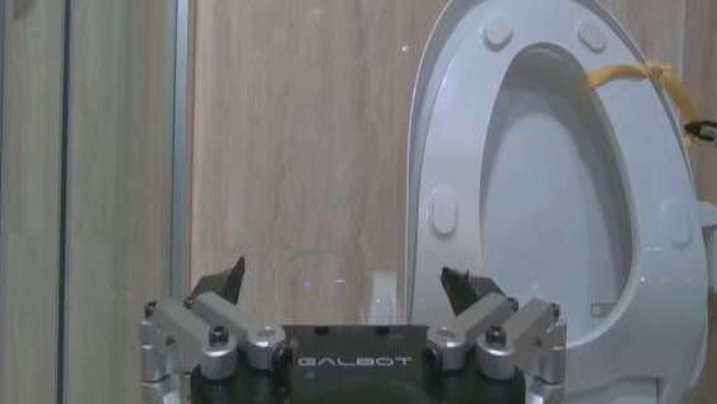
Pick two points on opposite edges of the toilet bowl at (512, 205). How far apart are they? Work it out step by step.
Real span: about 36.7 cm
Endpoints: (408, 204), (697, 209)
Apparent span = sqrt((697 - 408)^2 + (209 - 204)^2) = 289 px
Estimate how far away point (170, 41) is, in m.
0.816
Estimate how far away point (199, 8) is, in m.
0.863
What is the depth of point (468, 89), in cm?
58.8
